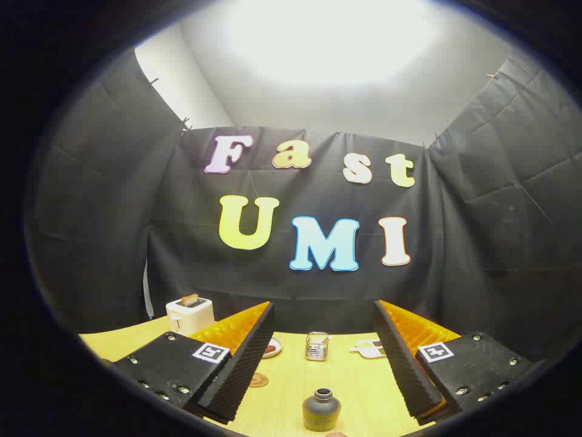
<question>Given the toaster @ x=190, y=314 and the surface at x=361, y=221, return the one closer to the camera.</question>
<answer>The toaster @ x=190, y=314</answer>
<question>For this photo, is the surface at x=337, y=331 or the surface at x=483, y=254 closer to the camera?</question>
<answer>The surface at x=483, y=254</answer>
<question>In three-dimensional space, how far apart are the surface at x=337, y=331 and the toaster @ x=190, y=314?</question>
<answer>64.7 cm</answer>
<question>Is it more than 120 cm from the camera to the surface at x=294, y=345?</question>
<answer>No</answer>
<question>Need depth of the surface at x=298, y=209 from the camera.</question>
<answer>99.2 cm</answer>
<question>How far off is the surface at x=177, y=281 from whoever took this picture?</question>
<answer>96.1 cm</answer>
